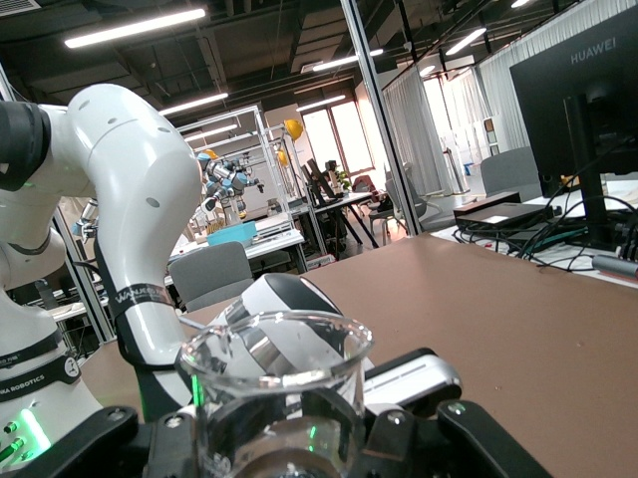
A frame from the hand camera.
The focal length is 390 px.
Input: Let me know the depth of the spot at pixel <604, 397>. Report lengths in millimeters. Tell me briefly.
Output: Measured from the camera, the spot at pixel <604, 397> is 416 mm away.
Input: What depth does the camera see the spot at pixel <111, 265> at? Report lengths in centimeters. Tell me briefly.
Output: From the lens, the spot at pixel <111, 265> is about 38.4 cm away.
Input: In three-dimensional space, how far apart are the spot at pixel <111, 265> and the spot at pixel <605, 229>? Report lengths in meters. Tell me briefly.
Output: The spot at pixel <111, 265> and the spot at pixel <605, 229> are 0.923 m apart.
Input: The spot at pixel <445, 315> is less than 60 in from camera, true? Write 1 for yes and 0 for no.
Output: 1
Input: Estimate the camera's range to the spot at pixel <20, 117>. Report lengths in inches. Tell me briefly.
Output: The camera is separated from the spot at pixel <20, 117> by 16.6 in.
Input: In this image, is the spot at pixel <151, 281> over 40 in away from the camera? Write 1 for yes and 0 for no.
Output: 0
